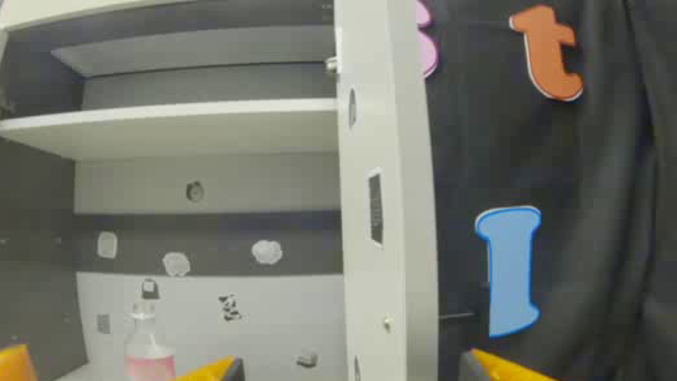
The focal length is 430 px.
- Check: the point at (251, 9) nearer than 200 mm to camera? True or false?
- false
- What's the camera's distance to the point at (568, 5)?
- 808 mm
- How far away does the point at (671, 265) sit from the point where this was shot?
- 679 mm
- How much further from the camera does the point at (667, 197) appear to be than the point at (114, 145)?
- 168 mm
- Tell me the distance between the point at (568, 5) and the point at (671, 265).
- 730 mm
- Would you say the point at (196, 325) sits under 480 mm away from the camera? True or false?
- false
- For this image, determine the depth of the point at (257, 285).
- 653 mm
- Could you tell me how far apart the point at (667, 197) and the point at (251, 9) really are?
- 908 mm
